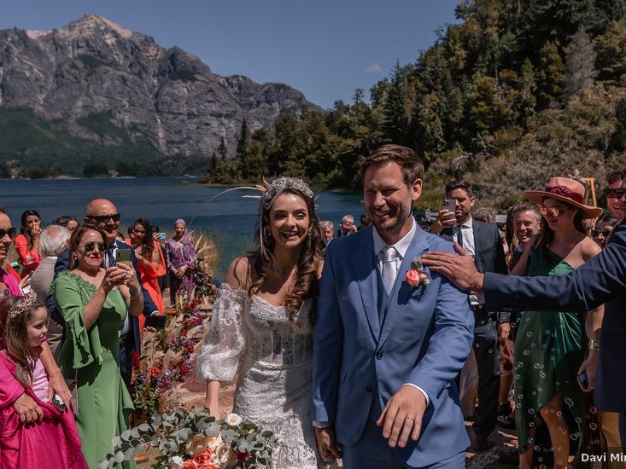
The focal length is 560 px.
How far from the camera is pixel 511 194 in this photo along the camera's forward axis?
99.9 ft

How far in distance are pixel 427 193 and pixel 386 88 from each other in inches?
1578

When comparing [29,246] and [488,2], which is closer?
[29,246]

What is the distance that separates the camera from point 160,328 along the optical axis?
588 cm

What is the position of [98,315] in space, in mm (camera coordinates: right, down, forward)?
(-1415, 534, 3742)

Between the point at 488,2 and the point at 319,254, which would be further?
the point at 488,2

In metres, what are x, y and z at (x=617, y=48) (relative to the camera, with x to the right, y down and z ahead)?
(25.10, -15.36, 44.68)

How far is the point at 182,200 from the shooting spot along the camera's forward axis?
70669mm

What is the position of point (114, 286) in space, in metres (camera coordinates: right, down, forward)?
(-1.33, 0.35, 3.79)

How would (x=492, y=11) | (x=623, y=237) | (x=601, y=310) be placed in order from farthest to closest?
1. (x=492, y=11)
2. (x=601, y=310)
3. (x=623, y=237)

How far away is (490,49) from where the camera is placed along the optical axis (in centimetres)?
6109

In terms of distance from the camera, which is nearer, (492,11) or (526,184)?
(526,184)

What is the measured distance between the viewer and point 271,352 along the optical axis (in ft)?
9.34

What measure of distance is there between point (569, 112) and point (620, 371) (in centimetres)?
3670

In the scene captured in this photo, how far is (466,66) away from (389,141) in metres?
12.6

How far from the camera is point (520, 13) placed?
63.9 m

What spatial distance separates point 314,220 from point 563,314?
6.43ft

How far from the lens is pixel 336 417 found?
8.16 ft

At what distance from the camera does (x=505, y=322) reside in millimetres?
5144

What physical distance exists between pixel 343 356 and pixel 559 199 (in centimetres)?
206

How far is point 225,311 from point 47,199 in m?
84.3

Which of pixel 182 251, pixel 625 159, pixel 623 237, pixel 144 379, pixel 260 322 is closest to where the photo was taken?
pixel 623 237

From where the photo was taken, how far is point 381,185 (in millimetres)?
2401
